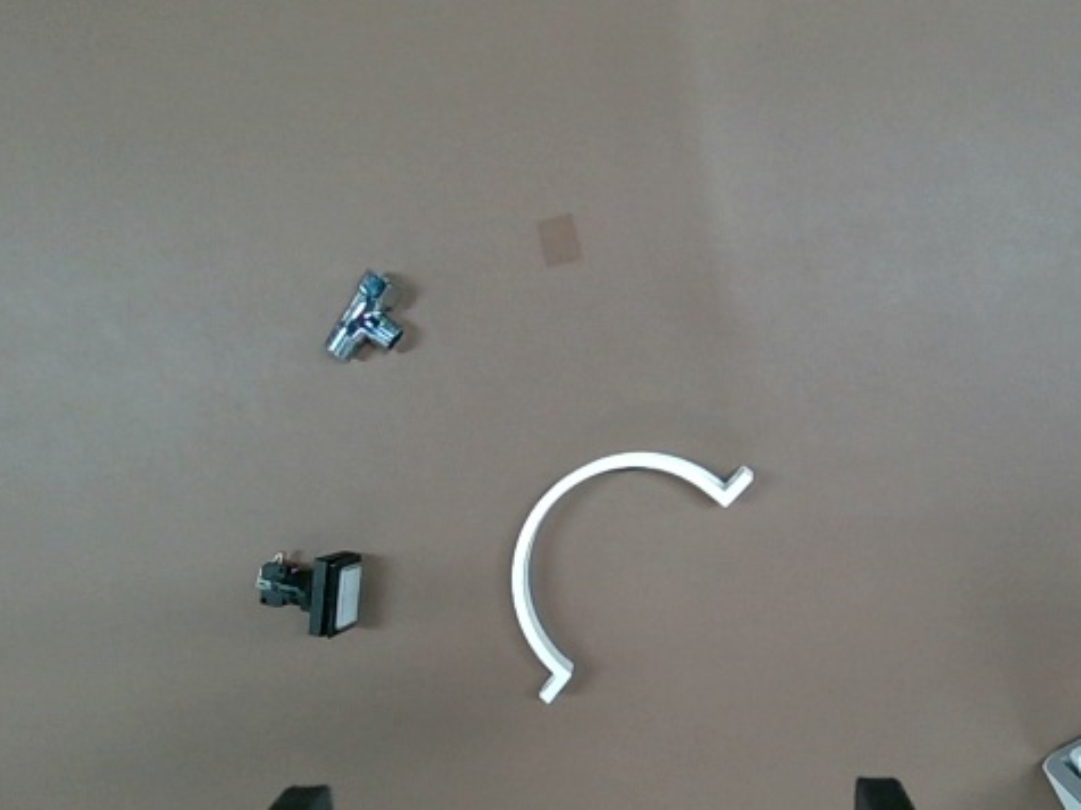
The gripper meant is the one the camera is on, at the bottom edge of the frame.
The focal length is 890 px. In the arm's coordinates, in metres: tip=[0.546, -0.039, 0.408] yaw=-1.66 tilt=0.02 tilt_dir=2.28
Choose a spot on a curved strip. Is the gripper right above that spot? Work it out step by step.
Curved strip: at (724, 492)
Where the gripper would land: (645, 499)
Offset right in the picture ~ 0.051 m
Offset up in the picture ~ 0.007 m
Picture right, in the arm's axes = (cos(yaw), sin(yaw)) = (cos(-1.66), sin(-1.66)) = (-0.089, -0.996)
Picture up, in the arm's axes = (-sin(yaw), cos(yaw)) = (0.996, -0.089)
Move = offset right * picture right + offset up * picture up = 0.051 * (-0.089, -0.996) + 0.007 * (0.996, -0.089) = (0.002, -0.051) m
Target = tip + move = (0.546, -0.039) + (0.002, -0.051) = (0.548, -0.090) m
Distance to move = sqrt(0.002**2 + (-0.051)**2) = 0.051 m
Lined up (within 0.02 m)? 0.051 >= 0.02, so no
